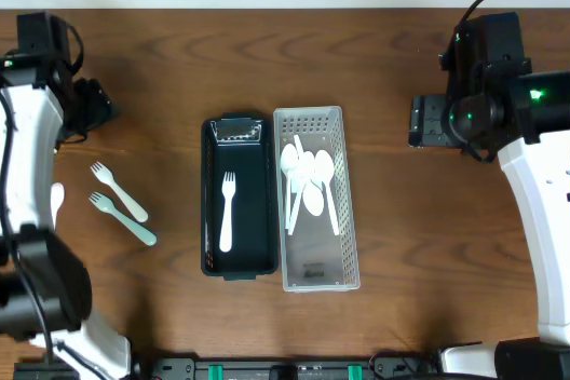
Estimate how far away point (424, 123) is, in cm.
62.1
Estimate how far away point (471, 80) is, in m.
0.530
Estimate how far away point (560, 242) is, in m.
0.411
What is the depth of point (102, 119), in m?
0.736
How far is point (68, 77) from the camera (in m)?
0.595
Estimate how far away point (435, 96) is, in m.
0.619
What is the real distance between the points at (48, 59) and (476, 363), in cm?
60.9
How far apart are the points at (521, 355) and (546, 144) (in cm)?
19.0
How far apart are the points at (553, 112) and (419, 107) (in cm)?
21.8
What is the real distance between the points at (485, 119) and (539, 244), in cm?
12.2
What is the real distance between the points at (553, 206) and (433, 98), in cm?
24.1
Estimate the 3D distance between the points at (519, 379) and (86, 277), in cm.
43.4
